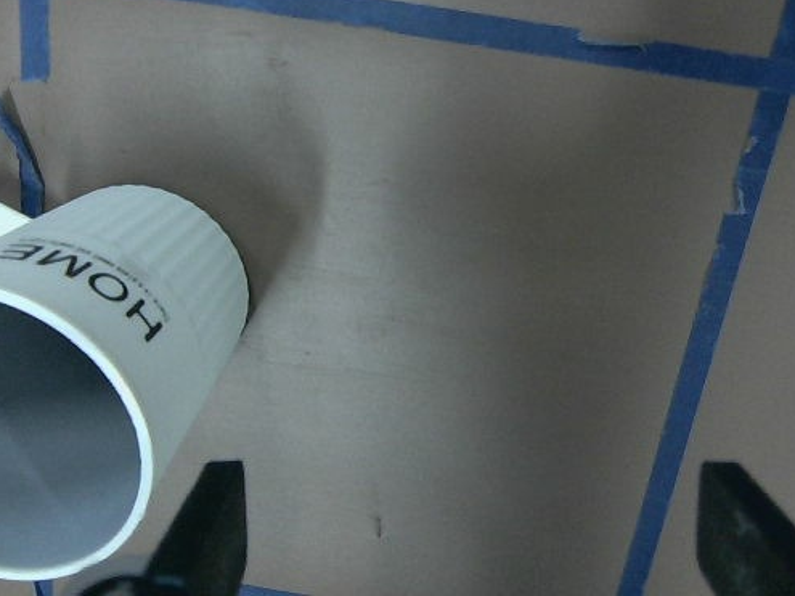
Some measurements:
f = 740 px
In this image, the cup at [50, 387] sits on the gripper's left.
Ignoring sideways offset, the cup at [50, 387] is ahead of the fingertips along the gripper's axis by 9.1 cm.
